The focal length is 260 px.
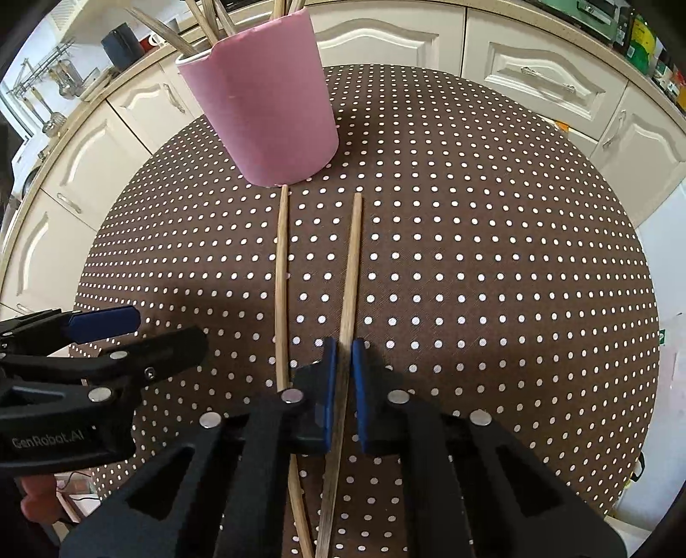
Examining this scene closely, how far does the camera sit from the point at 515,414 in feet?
0.32

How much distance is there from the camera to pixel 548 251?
4.88 inches

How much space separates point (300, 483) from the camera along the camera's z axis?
102 mm

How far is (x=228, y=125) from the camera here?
0.12 m

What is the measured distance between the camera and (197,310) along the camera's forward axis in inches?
5.79

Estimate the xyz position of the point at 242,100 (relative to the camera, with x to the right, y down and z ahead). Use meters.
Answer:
(-0.050, -0.090, 0.104)

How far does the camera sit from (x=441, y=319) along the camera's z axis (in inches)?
4.84

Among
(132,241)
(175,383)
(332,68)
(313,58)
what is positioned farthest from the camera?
(332,68)

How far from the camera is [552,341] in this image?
0.11 meters

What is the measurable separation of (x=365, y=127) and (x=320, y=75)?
0.07 meters

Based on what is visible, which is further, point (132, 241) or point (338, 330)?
point (132, 241)

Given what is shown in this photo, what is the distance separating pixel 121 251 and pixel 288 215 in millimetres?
175

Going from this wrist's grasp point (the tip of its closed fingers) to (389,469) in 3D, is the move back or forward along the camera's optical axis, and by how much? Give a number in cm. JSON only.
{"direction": "back", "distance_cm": 2.9}

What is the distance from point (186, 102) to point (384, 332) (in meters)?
0.91

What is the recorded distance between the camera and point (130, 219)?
198 millimetres

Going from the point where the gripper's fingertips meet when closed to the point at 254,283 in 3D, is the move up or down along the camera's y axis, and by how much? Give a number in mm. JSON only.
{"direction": "up", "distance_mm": 34}

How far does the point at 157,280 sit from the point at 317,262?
0.404 feet

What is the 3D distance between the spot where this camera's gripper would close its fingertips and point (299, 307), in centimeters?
3.3

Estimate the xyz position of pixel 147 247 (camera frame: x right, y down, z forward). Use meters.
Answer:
(-0.162, -0.027, 0.176)

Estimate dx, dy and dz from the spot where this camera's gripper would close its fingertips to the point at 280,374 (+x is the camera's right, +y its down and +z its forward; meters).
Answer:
(-0.031, 0.009, -0.008)

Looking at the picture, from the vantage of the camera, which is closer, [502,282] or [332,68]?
[502,282]

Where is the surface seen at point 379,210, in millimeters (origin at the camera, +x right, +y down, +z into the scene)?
(22, -40, 150)

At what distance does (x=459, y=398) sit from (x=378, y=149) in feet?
0.53

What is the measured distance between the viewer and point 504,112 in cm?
17.1

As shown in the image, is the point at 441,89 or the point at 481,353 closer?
the point at 481,353

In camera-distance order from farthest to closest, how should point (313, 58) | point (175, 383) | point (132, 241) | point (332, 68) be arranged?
1. point (332, 68)
2. point (132, 241)
3. point (175, 383)
4. point (313, 58)

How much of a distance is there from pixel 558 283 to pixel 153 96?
1061 mm
